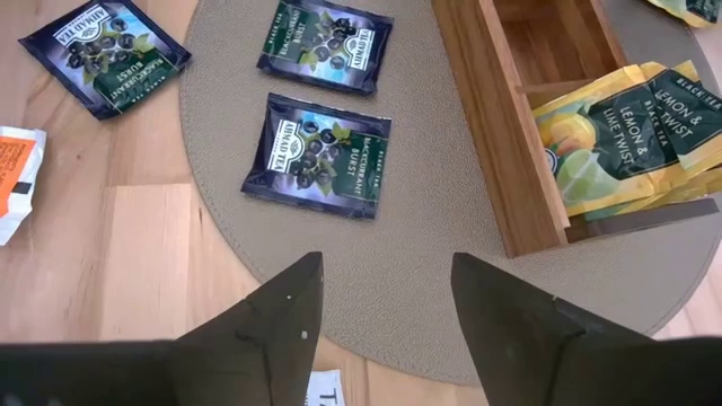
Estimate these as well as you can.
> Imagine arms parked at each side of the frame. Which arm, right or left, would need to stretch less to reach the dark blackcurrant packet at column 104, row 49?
left
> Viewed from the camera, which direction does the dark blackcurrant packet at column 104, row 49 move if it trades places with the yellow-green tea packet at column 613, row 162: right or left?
right
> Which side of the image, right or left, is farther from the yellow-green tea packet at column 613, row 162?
left
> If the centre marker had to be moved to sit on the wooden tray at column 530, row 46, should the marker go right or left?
right
